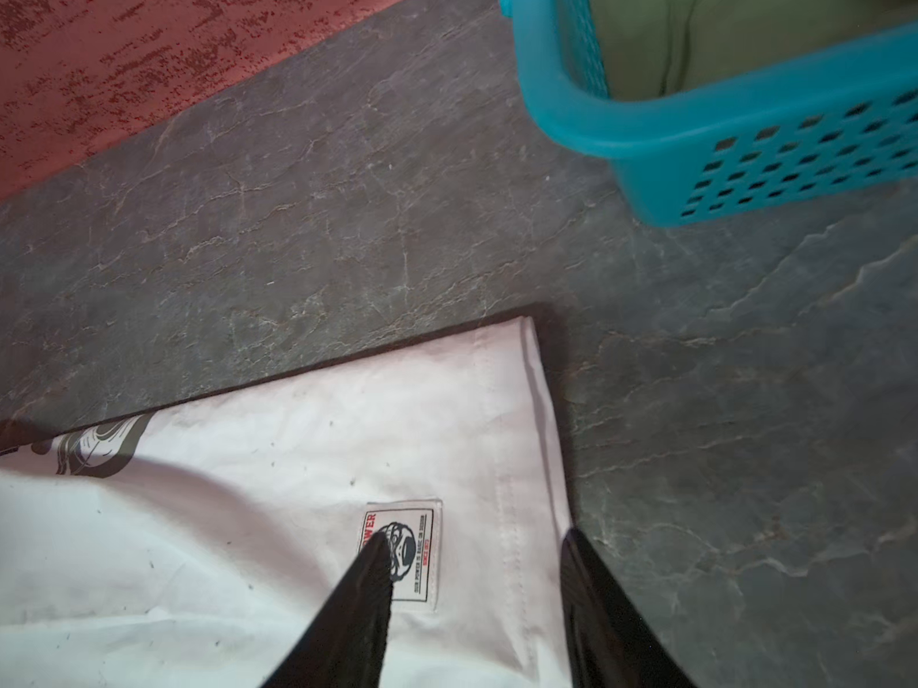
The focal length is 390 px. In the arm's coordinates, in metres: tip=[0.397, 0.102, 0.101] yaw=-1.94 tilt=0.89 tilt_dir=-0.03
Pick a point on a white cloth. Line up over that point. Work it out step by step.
White cloth: pixel (162, 574)
Where the gripper would land: (537, 525)
Gap right in the image ≈ -0.217 m
Gap up in the image ≈ -0.028 m
Image right, in the arm's axes = (cos(yaw), sin(yaw)) = (cos(-1.94), sin(-1.94)) = (-0.361, -0.933)
Image up, in the arm's axes = (-sin(yaw), cos(yaw)) = (0.933, -0.361)
Move = gap right × image right + gap up × image up = -0.217 × (-0.361, -0.933) + (-0.028) × (0.933, -0.361) = (0.052, 0.213) m
Target = tip + move = (0.397, 0.102) + (0.052, 0.213) = (0.449, 0.315) m
Distance to move = √(0.052² + 0.213²) = 0.219 m
Already lined up (within 0.02 m)? 0.219 ≥ 0.02, so no
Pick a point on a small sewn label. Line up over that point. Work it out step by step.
Small sewn label: pixel (408, 521)
Where the gripper would land: (537, 525)
Gap right in the image ≈ -0.061 m
Gap up in the image ≈ 0.001 m
Image right, in the arm's axes = (cos(yaw), sin(yaw)) = (cos(-1.94), sin(-1.94)) = (-0.361, -0.933)
Image up, in the arm's axes = (-sin(yaw), cos(yaw)) = (0.933, -0.361)
Move = gap right × image right + gap up × image up = -0.061 × (-0.361, -0.933) + 0.001 × (0.933, -0.361) = (0.023, 0.057) m
Target = tip + move = (0.397, 0.102) + (0.023, 0.057) = (0.420, 0.159) m
Distance to move = √(0.023² + 0.057²) = 0.061 m
Already lined up (within 0.02 m)? 0.061 ≥ 0.02, so no
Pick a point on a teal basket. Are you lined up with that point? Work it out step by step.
Teal basket: pixel (697, 163)
Where the gripper would land: (537, 525)
Gap right in the image ≈ 0.073 m
Gap up in the image ≈ 0.108 m
Image right, in the arm's axes = (cos(yaw), sin(yaw)) = (cos(-1.94), sin(-1.94)) = (-0.361, -0.933)
Image up, in the arm's axes = (-sin(yaw), cos(yaw)) = (0.933, -0.361)
Move = gap right × image right + gap up × image up = 0.073 × (-0.361, -0.933) + 0.108 × (0.933, -0.361) = (0.074, -0.107) m
Target = tip + move = (0.397, 0.102) + (0.074, -0.107) = (0.471, -0.005) m
Distance to move = √(0.074² + (-0.107)²) = 0.130 m
Lined up (within 0.02 m)? 0.130 ≥ 0.02, so no
